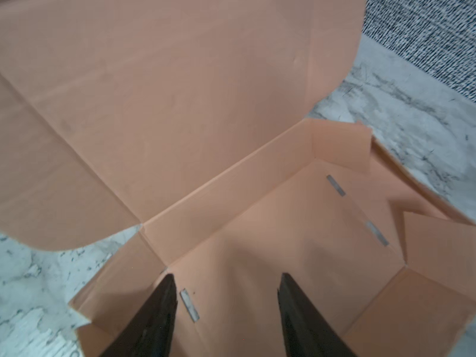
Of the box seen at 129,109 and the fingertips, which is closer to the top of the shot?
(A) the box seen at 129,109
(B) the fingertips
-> (A)
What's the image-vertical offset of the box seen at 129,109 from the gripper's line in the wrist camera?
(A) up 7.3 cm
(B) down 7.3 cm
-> (A)
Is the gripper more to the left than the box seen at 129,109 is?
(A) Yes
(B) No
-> (B)
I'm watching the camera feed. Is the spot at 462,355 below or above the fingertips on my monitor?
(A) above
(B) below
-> (B)
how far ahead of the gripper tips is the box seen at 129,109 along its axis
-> 1.8 cm
